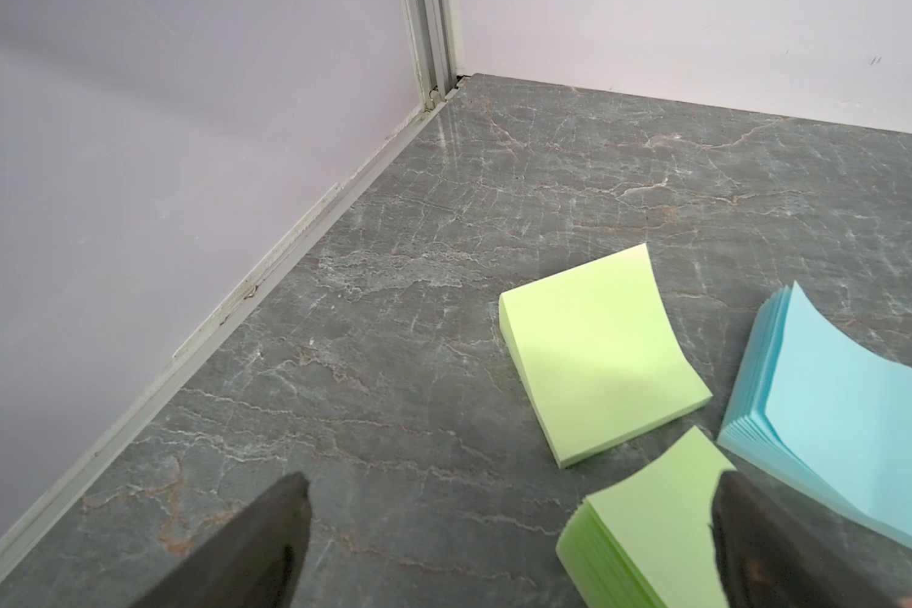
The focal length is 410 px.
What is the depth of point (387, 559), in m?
0.16
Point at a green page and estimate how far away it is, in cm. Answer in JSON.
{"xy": [608, 377], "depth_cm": 19.2}
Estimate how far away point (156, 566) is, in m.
0.16
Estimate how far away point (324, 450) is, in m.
0.19
